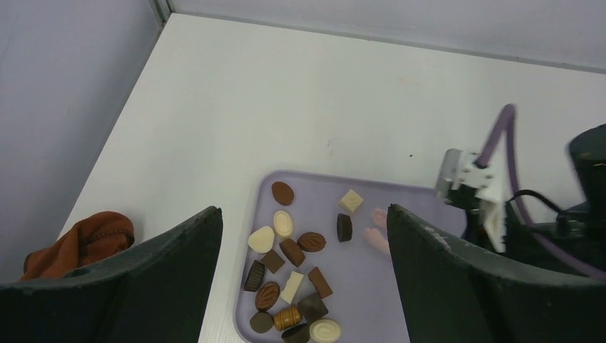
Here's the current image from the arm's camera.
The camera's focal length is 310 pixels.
Would the gripper have to move left or right to meet the chocolate @ (316, 278)?
=> Confirmed: right.
What's the straight-line gap from fingertip to the cloth @ (99, 236), in millimetres?
=> 308 mm away.
Looking down the gripper's axis, how far ahead of the tips is the lilac tray @ (364, 305), in millimetres?
=> Roughly 31 mm ahead of the tips.
Need the left-right offset of the lilac tray @ (364, 305) wrt the fingertips. (in millimetres)
=> Close to 71 mm to the right.
Along the viewing direction, how far away is the chocolate @ (316, 278), in millimetres?
=> It's 366 mm away.
